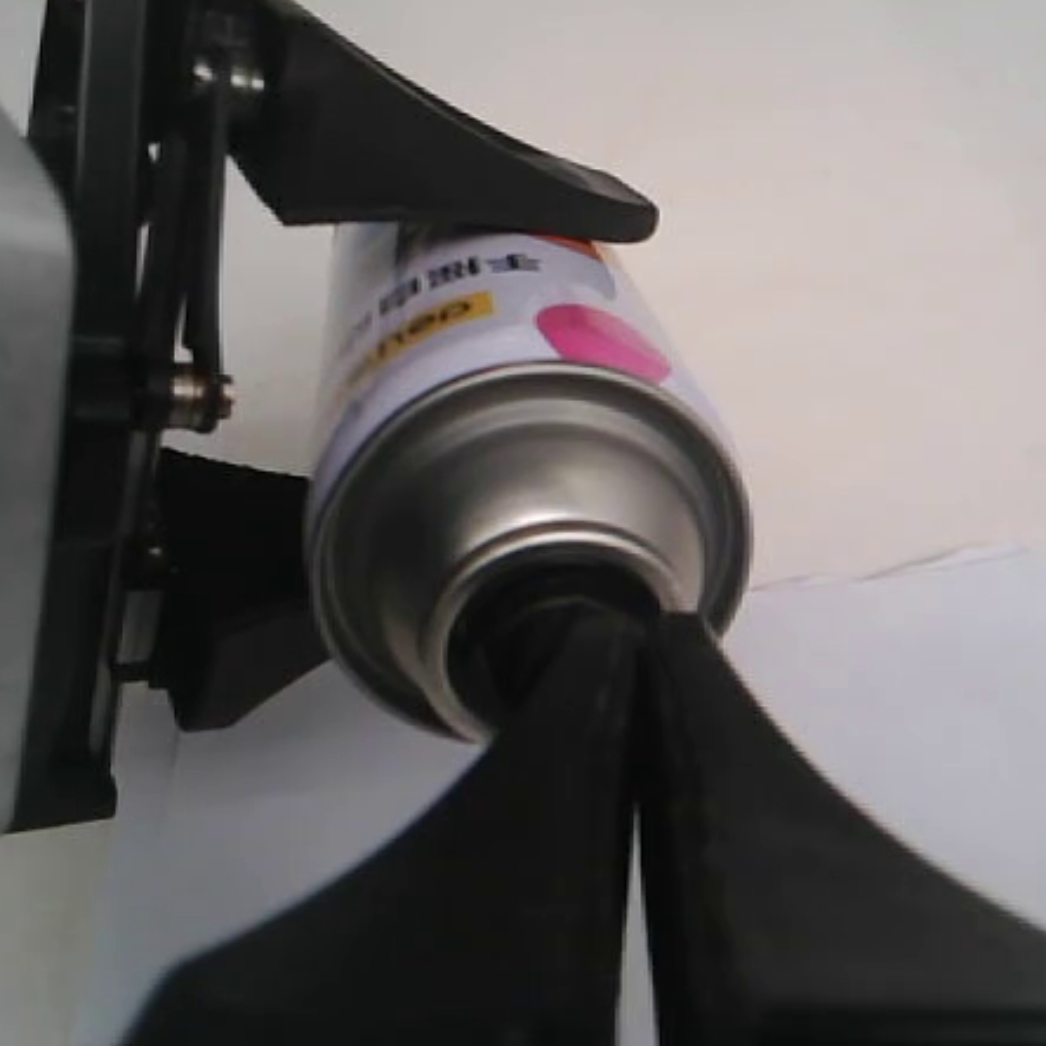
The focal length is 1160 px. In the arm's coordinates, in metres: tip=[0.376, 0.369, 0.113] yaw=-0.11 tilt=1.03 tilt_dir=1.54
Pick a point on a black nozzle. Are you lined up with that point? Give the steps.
Black nozzle: pixel (500, 616)
Spot straight below the gripper: (696, 1036)
Error right in the image ≈ -0.016 m
Error up in the image ≈ 0.016 m
Image right, in the arm's axes = (cos(yaw), sin(yaw)) = (cos(-0.11), sin(-0.11)) = (0.994, -0.110)
Image up, in the arm's axes = (-sin(yaw), cos(yaw)) = (0.110, 0.994)
Move = error right * image right + error up * image up = -0.016 * (0.994, -0.110) + 0.016 * (0.110, 0.994) = (-0.014, 0.018) m
New position = tip + move = (0.376, 0.369) + (-0.014, 0.018) = (0.362, 0.387) m
Distance to move = sqrt((-0.014)^2 + 0.018^2) = 0.023 m
Lined up (within 0.02 m)? 0.023 >= 0.02, so no
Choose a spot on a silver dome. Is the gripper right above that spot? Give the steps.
Silver dome: pixel (458, 505)
Spot straight below the gripper: (696, 1036)
Error right in the image ≈ -0.020 m
Error up in the image ≈ 0.029 m
Image right, in the arm's axes = (cos(yaw), sin(yaw)) = (cos(-0.11), sin(-0.11)) = (0.994, -0.110)
Image up, in the arm's axes = (-sin(yaw), cos(yaw)) = (0.110, 0.994)
Move = error right * image right + error up * image up = -0.020 * (0.994, -0.110) + 0.029 * (0.110, 0.994) = (-0.017, 0.031) m
New position = tip + move = (0.376, 0.369) + (-0.017, 0.031) = (0.359, 0.400) m
Distance to move = sqrt((-0.017)^2 + 0.031^2) = 0.035 m
Lined up (within 0.02 m)? 0.035 >= 0.02, so no
